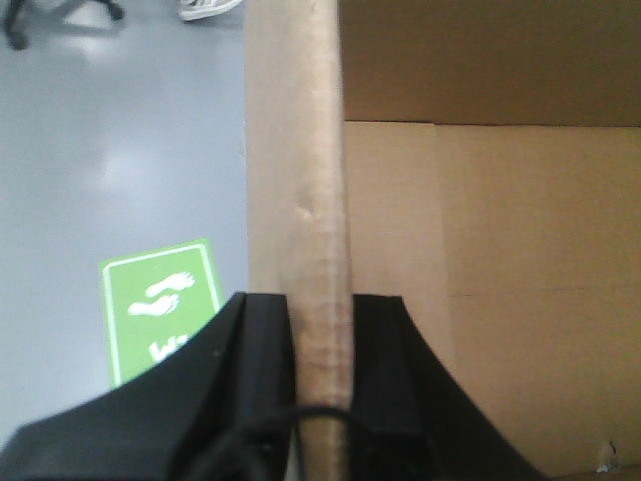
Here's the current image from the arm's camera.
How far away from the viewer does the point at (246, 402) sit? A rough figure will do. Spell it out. Eight centimetres.
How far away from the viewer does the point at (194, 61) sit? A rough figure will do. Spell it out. One hundred seventy-four centimetres.
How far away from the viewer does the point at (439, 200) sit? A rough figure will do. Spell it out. Thirty-six centimetres.
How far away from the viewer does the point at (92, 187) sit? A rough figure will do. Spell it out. One hundred forty-two centimetres.
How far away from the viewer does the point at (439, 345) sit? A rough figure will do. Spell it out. Thirty-three centimetres.
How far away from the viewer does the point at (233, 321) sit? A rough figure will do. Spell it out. Ten centimetres.
